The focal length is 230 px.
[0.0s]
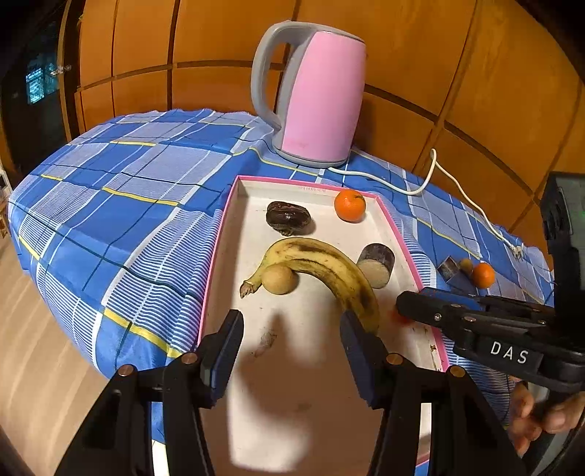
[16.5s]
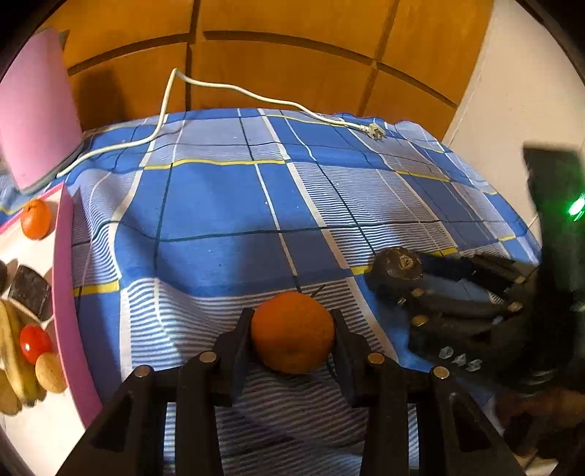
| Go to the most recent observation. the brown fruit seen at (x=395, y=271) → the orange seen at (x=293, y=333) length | 9.4 centimeters |
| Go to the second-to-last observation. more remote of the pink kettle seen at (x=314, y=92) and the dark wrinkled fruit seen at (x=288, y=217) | the pink kettle |
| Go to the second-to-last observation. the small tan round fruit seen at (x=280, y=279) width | 2.9 centimeters |
